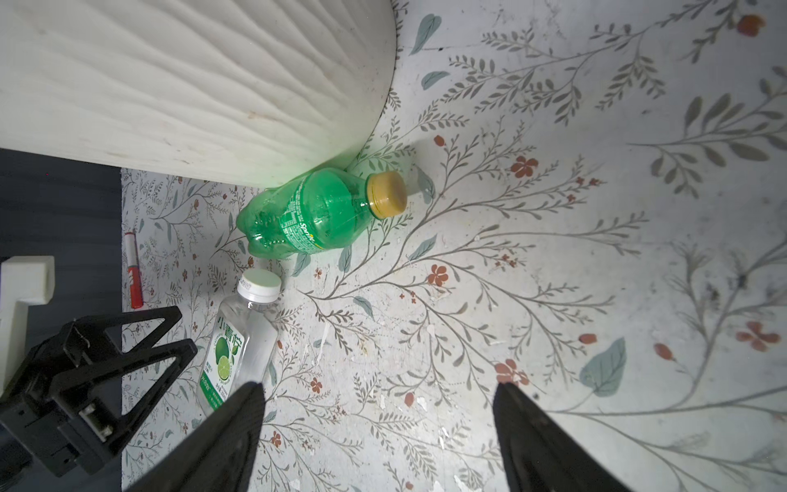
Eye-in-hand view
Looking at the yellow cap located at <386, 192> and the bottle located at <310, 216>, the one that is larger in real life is the bottle.
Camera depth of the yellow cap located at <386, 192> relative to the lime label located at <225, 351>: closer.
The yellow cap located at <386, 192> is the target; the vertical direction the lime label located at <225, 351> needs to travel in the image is up.
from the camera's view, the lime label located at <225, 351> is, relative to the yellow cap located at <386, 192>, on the left.
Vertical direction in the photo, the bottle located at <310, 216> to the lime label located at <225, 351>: down.
